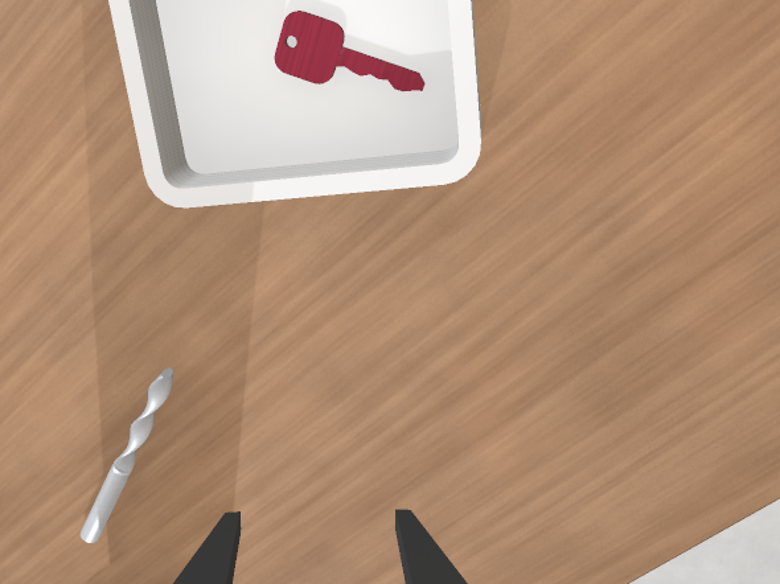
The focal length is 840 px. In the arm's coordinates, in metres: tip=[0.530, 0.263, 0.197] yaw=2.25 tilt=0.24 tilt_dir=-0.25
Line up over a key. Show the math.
Key: pixel (331, 54)
Spot straight below the gripper: (400, 259)
Error right in the picture ≈ -0.023 m
Error up in the picture ≈ 0.071 m
Picture right, in the arm's axes = (cos(yaw), sin(yaw)) = (cos(2.25), sin(2.25)) = (-0.628, 0.778)
Picture up, in the arm's axes = (-sin(yaw), cos(yaw)) = (-0.778, -0.628)
Move = error right × picture right + error up × picture up = -0.023 × (-0.628, 0.778) + 0.071 × (-0.778, -0.628) = (-0.041, -0.062) m
Target = tip + move = (0.530, 0.263) + (-0.041, -0.062) = (0.489, 0.201) m
Distance to move = √((-0.041)² + (-0.062)²) = 0.074 m
Lined up before the move (within 0.02 m)? 0.074 ≥ 0.02, so no
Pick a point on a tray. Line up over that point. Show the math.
Tray: pixel (280, 120)
Spot straight below the gripper: (400, 259)
Error right in the picture ≈ -0.041 m
Error up in the picture ≈ 0.049 m
Picture right, in the arm's axes = (cos(yaw), sin(yaw)) = (cos(2.25), sin(2.25)) = (-0.628, 0.778)
Picture up, in the arm's axes = (-sin(yaw), cos(yaw)) = (-0.778, -0.628)
Move = error right × picture right + error up × picture up = -0.041 × (-0.628, 0.778) + 0.049 × (-0.778, -0.628) = (-0.012, -0.063) m
Target = tip + move = (0.530, 0.263) + (-0.012, -0.063) = (0.518, 0.200) m
Distance to move = √((-0.012)² + (-0.063)²) = 0.064 m
Lined up before the move (within 0.02 m)? 0.064 ≥ 0.02, so no
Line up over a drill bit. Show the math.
Drill bit: pixel (126, 459)
Spot straight below the gripper: (400, 259)
Error right in the picture ≈ -0.111 m
Error up in the picture ≈ -0.091 m
Picture right, in the arm's axes = (cos(yaw), sin(yaw)) = (cos(2.25), sin(2.25)) = (-0.628, 0.778)
Picture up, in the arm's axes = (-sin(yaw), cos(yaw)) = (-0.778, -0.628)
Move = error right × picture right + error up × picture up = -0.111 × (-0.628, 0.778) + (-0.091) × (-0.778, -0.628) = (0.141, -0.029) m
Target = tip + move = (0.530, 0.263) + (0.141, -0.029) = (0.671, 0.234) m
Distance to move = √(0.141² + (-0.029)²) = 0.144 m
Lined up before the move (within 0.02 m)? 0.144 ≥ 0.02, so no
